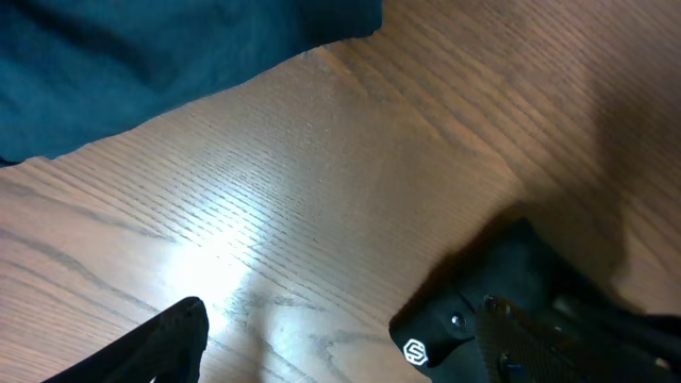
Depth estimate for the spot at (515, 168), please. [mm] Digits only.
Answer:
304
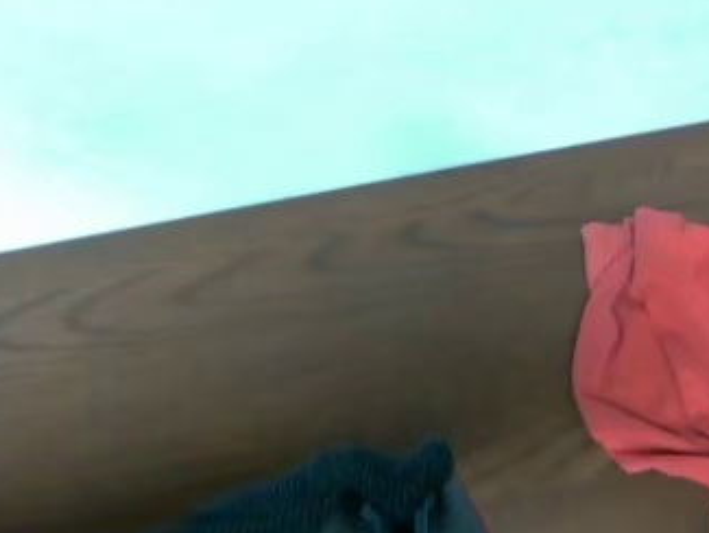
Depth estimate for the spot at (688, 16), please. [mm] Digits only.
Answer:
627
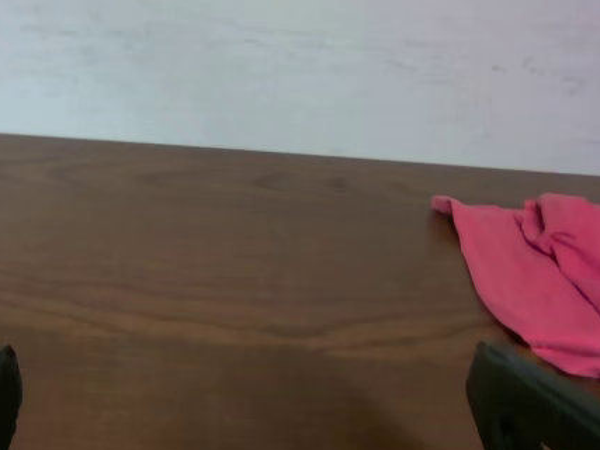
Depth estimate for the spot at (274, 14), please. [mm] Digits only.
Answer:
527
